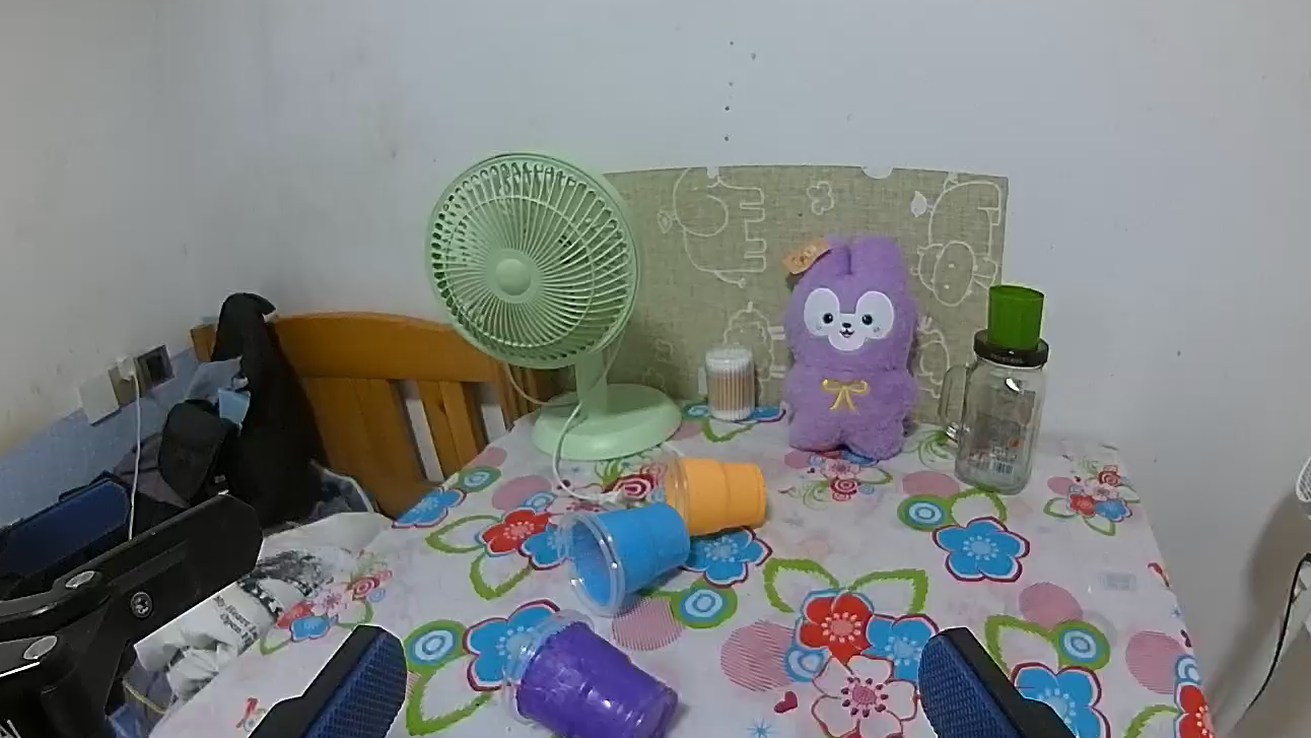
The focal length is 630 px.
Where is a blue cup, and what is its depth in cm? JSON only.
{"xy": [623, 550], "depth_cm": 42.9}
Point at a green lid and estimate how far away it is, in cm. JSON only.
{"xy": [1012, 308], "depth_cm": 46.7}
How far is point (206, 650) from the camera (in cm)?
55.0
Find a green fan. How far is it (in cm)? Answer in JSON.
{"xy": [533, 253], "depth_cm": 53.3}
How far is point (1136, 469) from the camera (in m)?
0.594
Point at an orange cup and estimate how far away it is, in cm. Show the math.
Pixel: (713, 495)
Edge pixels: (715, 460), (715, 532)
Size in the image = 532 - 460 = 72 px
True size ~ 5.8 cm
Depth = focal length * true size / size in the image = 630 * 5.8 / 72 = 50.8 cm
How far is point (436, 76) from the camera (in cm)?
69.9
